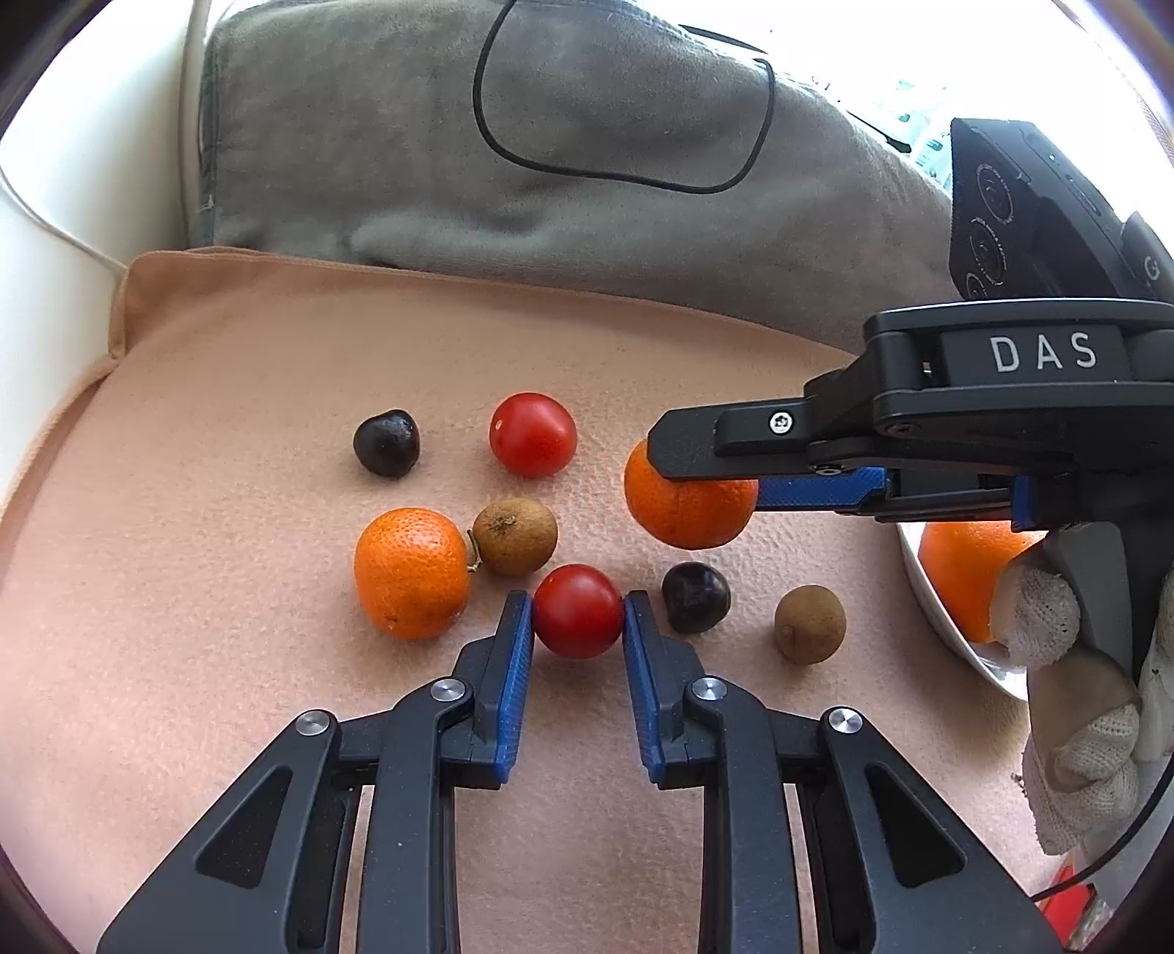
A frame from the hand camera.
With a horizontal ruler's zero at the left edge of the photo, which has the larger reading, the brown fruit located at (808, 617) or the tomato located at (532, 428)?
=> the brown fruit
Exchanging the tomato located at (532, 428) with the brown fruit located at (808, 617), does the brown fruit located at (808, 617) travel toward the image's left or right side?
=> left
